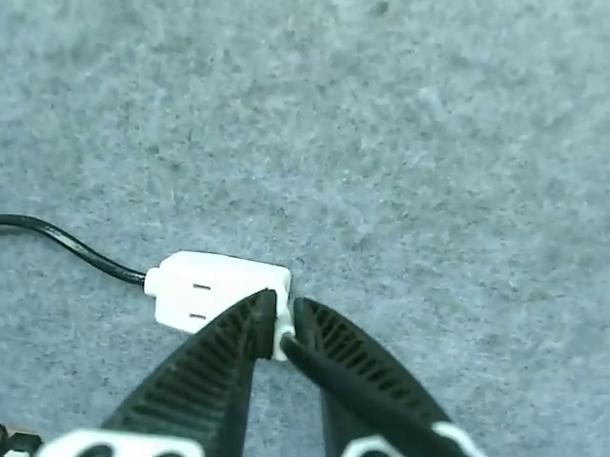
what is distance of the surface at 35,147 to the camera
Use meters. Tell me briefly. About 0.171 m from the camera.
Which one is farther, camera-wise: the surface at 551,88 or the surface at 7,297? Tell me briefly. Probably the surface at 7,297.
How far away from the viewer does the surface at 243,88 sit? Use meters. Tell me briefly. It's 0.159 m away.
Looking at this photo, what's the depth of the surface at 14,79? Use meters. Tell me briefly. Looks like 0.164 m.
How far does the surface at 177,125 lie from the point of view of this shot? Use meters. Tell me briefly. That's 0.164 m.
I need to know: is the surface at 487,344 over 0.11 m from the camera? Yes.
